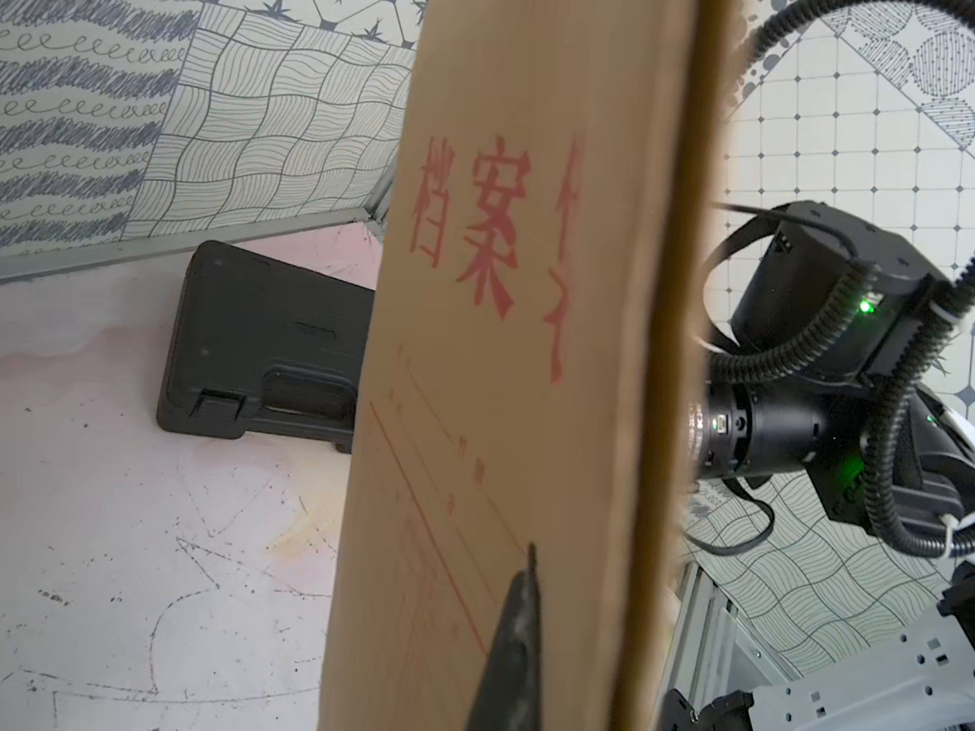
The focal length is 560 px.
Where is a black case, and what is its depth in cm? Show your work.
Pixel: (271, 325)
Endpoints: (253, 430), (279, 262)
Apparent size = sqrt((279 - 253)**2 + (430 - 262)**2) = 170 px
True size ~ 17.8 cm
Depth = focal length * true size / apparent size = 560 * 17.8 / 170 = 58.6 cm
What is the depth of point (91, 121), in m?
0.48
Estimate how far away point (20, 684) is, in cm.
34.0
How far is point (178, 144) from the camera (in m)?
0.56
